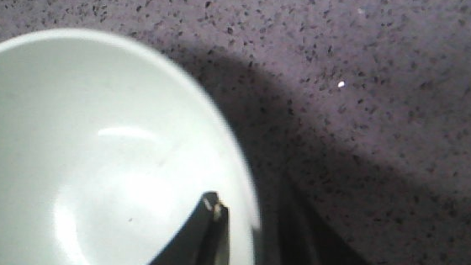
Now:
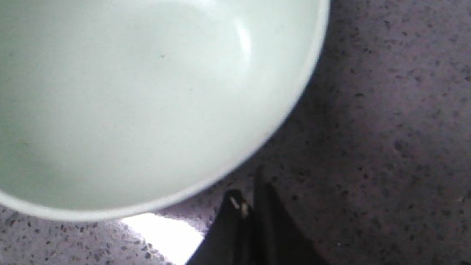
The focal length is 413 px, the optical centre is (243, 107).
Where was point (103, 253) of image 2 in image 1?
out of view
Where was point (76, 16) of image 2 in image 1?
[35, 212]
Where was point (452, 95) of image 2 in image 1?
[438, 236]
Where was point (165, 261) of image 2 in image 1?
out of view
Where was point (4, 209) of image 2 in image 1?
out of view
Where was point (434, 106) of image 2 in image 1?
[420, 251]
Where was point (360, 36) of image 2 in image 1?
[330, 177]
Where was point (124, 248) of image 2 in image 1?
out of view
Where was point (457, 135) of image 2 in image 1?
out of view
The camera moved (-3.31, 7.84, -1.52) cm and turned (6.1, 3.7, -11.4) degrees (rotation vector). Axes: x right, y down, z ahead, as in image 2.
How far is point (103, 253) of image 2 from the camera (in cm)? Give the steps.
In image 1: out of view, so can't triangulate
Depth by eye ≈ 16.1 cm
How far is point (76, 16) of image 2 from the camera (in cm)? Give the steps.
In image 1: (35, 212)
Lens distortion: small
Without the rotation = (35, 212) rotated by (-6.1, -3.7, 11.4) degrees = (-29, 215)
Parallax in y = 215 - 16 = 199 px
Pixels from centre = 215 - 107 = 108 px
Depth = (focal length * move down - pixels from centre * move ahead) / parallax = (413 * 7.84 - 108 * (-1.52)) / 199 = (3237.92 - (-164.16)) / 199 = 3402.08 / 199 = 17.1 cm
